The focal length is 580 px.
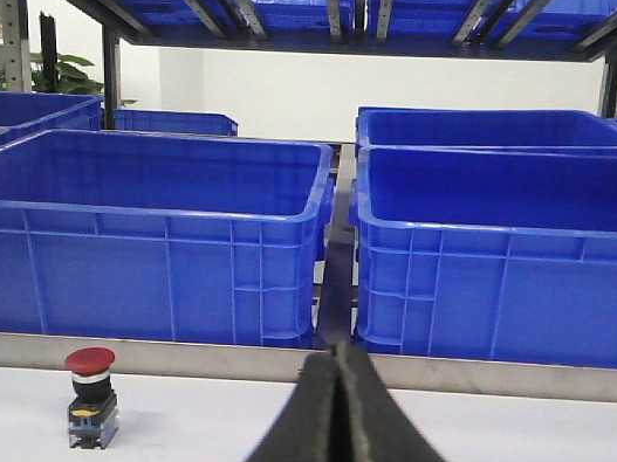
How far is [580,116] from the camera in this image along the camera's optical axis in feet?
3.512

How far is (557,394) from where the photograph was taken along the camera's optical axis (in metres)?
0.580

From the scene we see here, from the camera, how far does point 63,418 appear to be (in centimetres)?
52.8

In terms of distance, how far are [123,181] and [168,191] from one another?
0.220 feet

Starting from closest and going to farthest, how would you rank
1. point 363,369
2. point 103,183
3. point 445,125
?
1. point 363,369
2. point 103,183
3. point 445,125

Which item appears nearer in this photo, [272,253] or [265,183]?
[272,253]

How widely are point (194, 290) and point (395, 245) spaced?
20.8cm

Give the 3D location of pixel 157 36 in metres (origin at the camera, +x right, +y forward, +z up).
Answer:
(-0.618, 2.408, 0.797)

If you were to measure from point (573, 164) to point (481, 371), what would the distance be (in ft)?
1.237

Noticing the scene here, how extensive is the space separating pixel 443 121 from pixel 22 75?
4.144ft

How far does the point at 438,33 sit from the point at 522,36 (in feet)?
1.088

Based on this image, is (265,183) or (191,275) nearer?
(191,275)

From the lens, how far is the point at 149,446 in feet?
1.605

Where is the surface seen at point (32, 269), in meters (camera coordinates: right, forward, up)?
(-0.279, 0.597, -0.039)

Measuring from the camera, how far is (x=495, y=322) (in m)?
0.569

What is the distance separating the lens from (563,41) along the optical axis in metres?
2.263

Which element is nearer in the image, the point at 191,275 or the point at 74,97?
the point at 191,275

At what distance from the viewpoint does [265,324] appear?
59.8 cm

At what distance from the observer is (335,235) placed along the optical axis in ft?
2.985

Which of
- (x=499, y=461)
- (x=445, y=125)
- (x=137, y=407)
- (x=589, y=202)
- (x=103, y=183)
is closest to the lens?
(x=499, y=461)

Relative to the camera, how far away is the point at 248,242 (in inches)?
22.13

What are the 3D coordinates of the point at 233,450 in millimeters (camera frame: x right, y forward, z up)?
(-62, 484, -184)

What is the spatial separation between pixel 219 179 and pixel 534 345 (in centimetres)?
49.8
